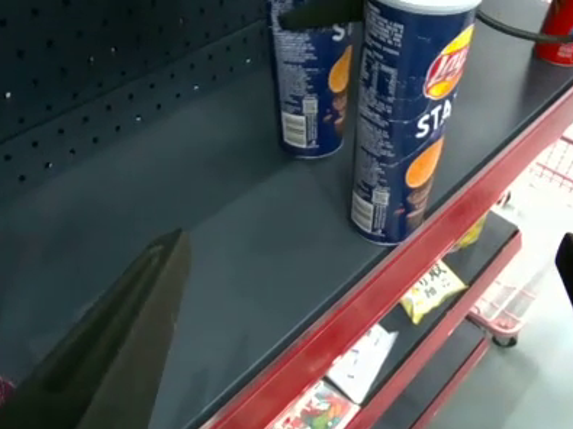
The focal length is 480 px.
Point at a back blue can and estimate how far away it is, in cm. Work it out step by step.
Position in the image: (308, 80)
Edge pixels: (274, 79), (350, 79)
Apparent size = 350 - 274 = 76 px
Real size ≈ 6.9 cm
Distance = focal length × real size / apparent size = 480 × 6.9 / 76 = 43.6 cm
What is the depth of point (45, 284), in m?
0.382
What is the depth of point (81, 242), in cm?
40.8
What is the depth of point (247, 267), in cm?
39.5
